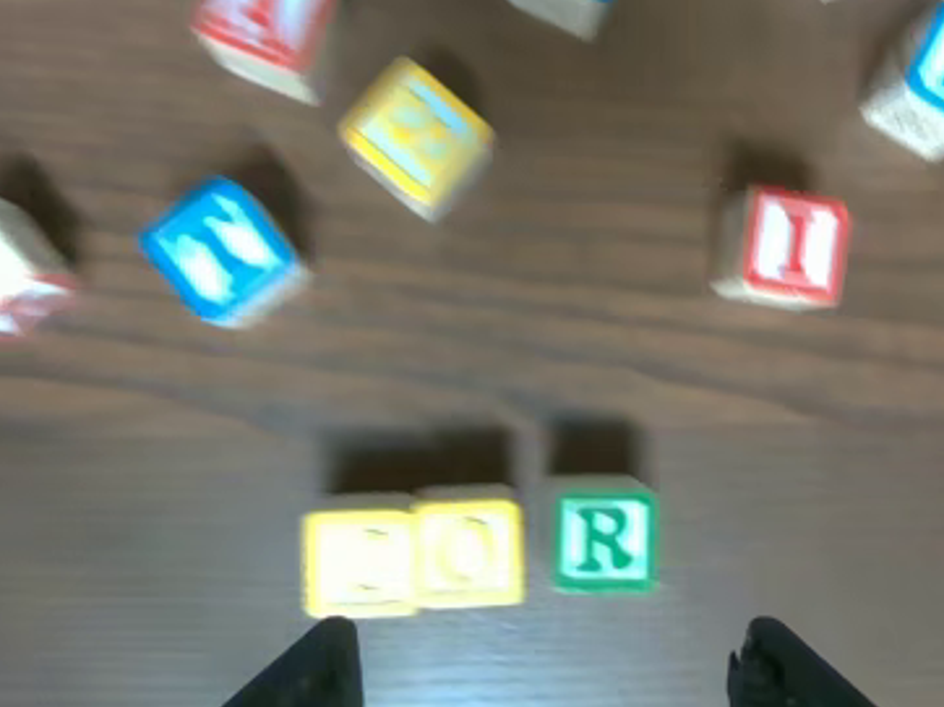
(1) Work out how far the red-lettered cube at (786, 228) is from the camera's viewpoint. (in mm)
Solution: I'd say 252 mm.
(2) Work out how far the blue-lettered cube at (217, 249) is from the camera's viewpoint. (in mm)
Solution: I'd say 235 mm.
(3) Work out how far the yellow-faced cube at (415, 136) is from the camera's viewpoint. (in mm)
Solution: I'd say 240 mm.
